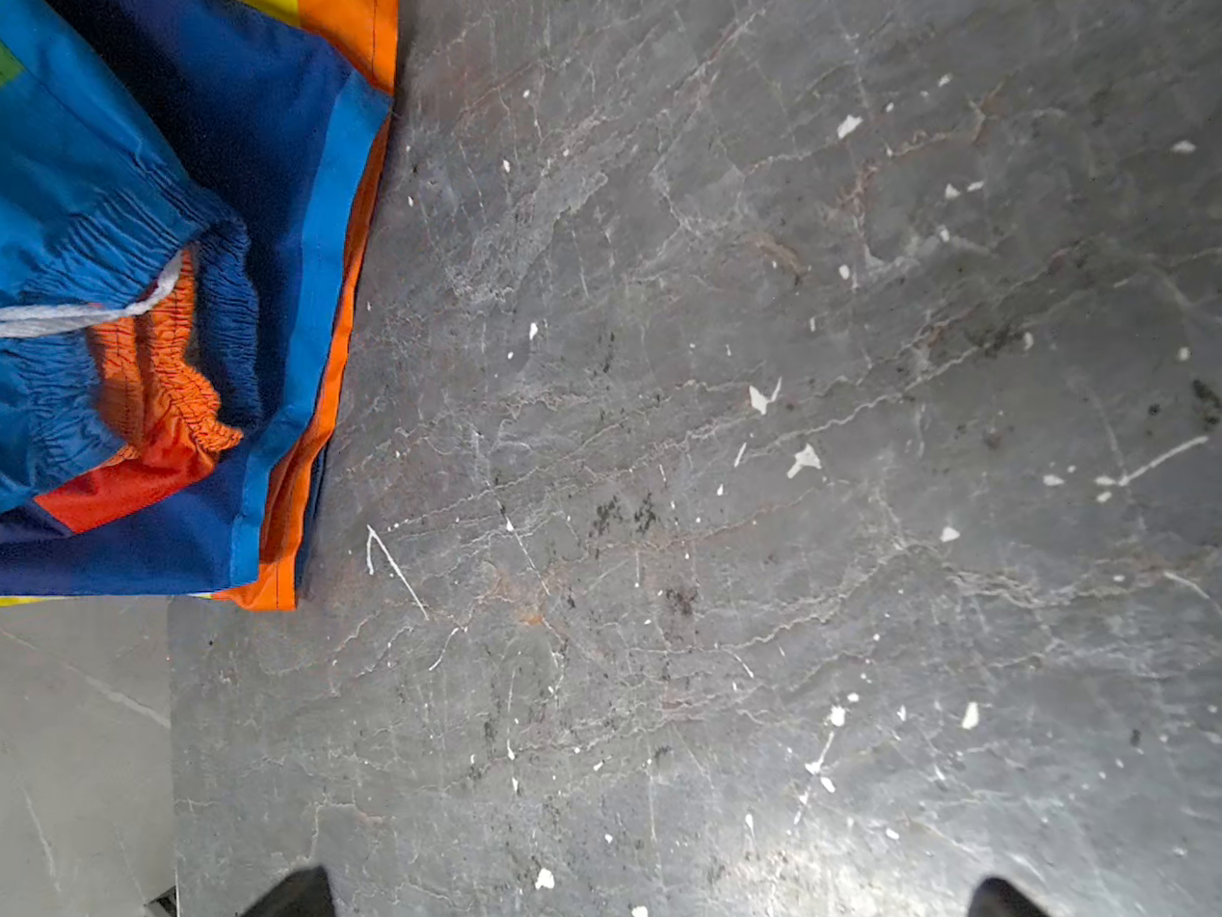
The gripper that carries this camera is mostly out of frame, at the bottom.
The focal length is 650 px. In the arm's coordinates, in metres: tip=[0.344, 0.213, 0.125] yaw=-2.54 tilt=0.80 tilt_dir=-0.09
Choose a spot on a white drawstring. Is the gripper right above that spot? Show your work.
White drawstring: pixel (24, 319)
Spot straight below the gripper: (901, 724)
Offset right in the picture ~ -0.278 m
Offset up in the picture ~ 0.127 m
Picture right, in the arm's axes = (cos(yaw), sin(yaw)) = (cos(-2.54), sin(-2.54)) = (-0.824, -0.566)
Picture up, in the arm's axes = (-sin(yaw), cos(yaw)) = (0.566, -0.824)
Move = offset right * picture right + offset up * picture up = -0.278 * (-0.824, -0.566) + 0.127 * (0.566, -0.824) = (0.301, 0.053) m
New position = tip + move = (0.344, 0.213) + (0.301, 0.053) = (0.645, 0.266) m
Length of the move = sqrt(0.301**2 + 0.053**2) = 0.306 m
Lined up (within 0.02 m)? 0.306 >= 0.02, so no
